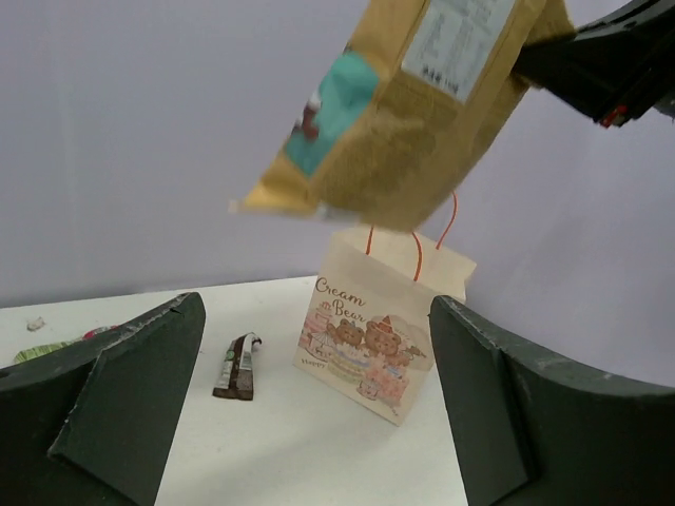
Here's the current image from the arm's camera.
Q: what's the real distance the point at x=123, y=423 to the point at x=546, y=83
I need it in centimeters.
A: roughly 36.9 centimeters
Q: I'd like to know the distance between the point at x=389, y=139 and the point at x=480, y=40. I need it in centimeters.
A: roughly 8.6 centimeters
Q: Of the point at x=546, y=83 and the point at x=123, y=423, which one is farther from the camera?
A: the point at x=546, y=83
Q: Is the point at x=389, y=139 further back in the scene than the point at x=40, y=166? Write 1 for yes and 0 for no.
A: 0
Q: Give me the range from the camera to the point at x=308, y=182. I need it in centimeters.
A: roughly 30.8 centimeters
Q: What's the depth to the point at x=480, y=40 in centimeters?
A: roughly 27.2 centimeters
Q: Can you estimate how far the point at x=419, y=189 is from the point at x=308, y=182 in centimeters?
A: roughly 9.7 centimeters
